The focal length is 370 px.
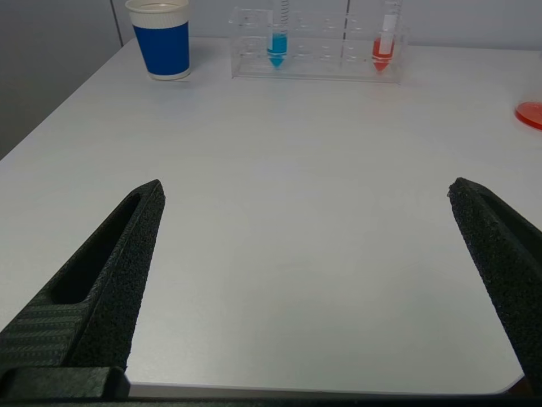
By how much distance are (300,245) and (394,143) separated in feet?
0.603

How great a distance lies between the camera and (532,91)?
43.1 cm

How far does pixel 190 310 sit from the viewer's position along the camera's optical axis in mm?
244

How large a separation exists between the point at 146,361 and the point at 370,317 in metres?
0.142

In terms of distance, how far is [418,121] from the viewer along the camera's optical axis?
431mm

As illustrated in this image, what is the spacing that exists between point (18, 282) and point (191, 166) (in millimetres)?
169

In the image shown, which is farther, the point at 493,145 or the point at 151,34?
the point at 151,34

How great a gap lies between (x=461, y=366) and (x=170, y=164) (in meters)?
0.293

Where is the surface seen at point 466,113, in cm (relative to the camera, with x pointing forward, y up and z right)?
(44.8, 11.3, 24.7)

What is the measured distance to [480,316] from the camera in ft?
0.781

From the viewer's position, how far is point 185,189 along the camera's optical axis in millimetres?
334

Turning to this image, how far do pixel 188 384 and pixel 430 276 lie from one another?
17.9 centimetres

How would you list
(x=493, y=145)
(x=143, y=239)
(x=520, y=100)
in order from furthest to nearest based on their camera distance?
(x=520, y=100)
(x=493, y=145)
(x=143, y=239)

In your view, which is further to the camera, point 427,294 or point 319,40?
point 319,40

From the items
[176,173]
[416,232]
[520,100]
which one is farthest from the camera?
[520,100]

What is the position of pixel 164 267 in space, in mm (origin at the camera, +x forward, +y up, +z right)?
(270, -47, -78)

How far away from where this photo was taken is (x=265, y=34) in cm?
53.2

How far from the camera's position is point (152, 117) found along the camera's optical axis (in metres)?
0.432

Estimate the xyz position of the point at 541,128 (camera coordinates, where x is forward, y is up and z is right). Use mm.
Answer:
(419, 90, 323)

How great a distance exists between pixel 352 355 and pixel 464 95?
41.9 cm

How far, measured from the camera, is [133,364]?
0.218 metres

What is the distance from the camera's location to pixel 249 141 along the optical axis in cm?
39.5

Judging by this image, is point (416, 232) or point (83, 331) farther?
point (416, 232)
